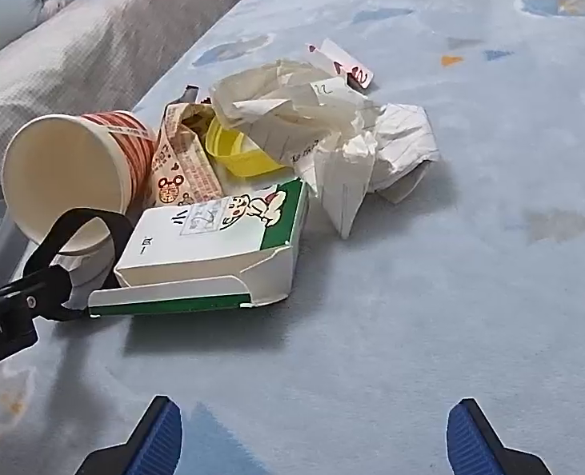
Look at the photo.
range to point (298, 351): 166 mm
point (55, 409) range from camera: 188 mm
point (367, 7) to point (582, 446) depth separation: 292 mm
